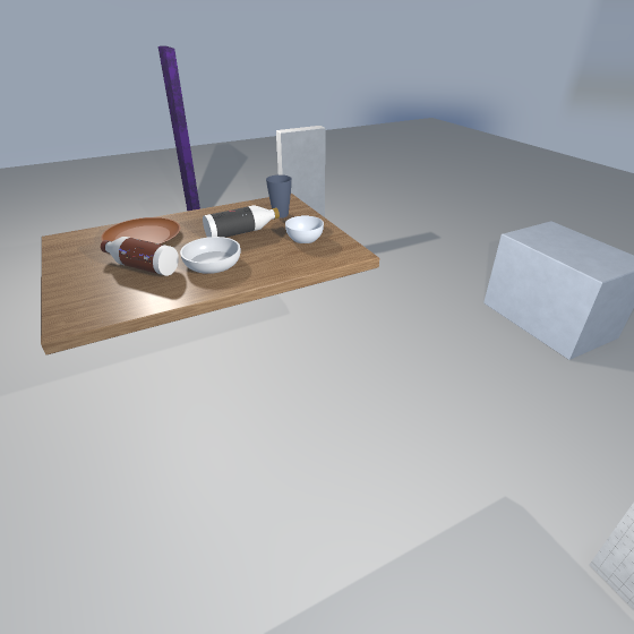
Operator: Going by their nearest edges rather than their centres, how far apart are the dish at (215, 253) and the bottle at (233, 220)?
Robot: approximately 3.2 centimetres
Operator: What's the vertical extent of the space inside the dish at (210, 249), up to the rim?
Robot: approximately 3.2 centimetres
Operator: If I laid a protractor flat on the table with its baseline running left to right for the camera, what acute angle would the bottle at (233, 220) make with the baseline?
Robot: approximately 31°
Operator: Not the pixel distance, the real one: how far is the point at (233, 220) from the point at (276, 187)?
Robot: approximately 17.1 centimetres
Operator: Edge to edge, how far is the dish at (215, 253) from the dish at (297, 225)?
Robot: approximately 13.9 centimetres
